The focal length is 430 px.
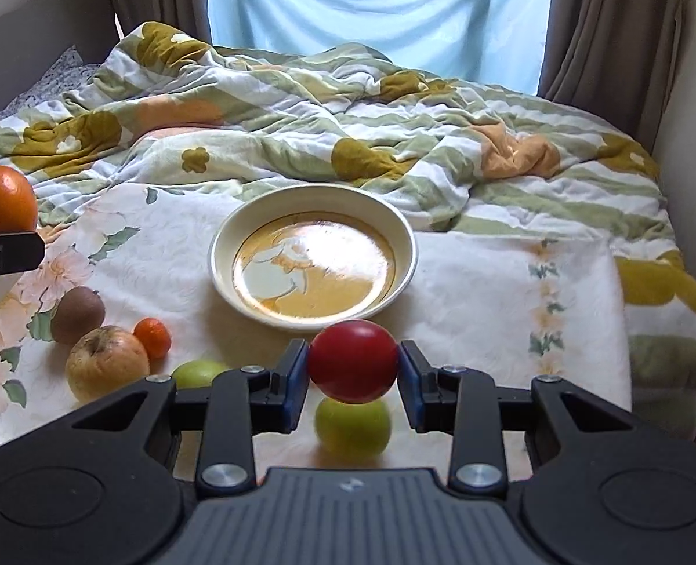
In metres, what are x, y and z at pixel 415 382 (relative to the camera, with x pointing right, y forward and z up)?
(0.017, 0.108, -0.026)

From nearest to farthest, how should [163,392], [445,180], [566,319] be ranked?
[163,392], [566,319], [445,180]

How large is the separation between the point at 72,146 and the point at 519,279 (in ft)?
3.520

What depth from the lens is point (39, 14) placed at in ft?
3.250

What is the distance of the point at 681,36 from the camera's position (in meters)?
0.826

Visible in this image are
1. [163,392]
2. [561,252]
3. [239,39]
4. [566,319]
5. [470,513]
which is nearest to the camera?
[470,513]

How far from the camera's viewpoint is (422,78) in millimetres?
1177

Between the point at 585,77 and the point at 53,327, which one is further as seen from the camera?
the point at 585,77

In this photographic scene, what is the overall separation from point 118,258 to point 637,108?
1.490 m

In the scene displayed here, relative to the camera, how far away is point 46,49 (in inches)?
42.15

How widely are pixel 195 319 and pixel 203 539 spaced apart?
0.357 metres

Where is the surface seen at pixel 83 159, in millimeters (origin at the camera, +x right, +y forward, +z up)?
(-671, 913, 299)

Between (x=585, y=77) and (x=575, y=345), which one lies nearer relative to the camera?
(x=575, y=345)

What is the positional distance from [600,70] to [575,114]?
0.216 meters

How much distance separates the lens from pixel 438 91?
1.073m

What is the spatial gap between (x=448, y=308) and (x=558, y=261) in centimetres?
14.9

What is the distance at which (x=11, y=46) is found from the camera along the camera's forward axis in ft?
3.056

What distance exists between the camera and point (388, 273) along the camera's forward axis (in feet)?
1.350

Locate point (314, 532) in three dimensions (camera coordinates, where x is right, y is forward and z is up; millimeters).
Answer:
(-4, 49, -32)

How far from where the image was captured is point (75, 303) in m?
0.339

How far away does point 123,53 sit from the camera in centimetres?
102.4

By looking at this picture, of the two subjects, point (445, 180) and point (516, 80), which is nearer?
point (445, 180)

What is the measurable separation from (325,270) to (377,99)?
33.75 inches
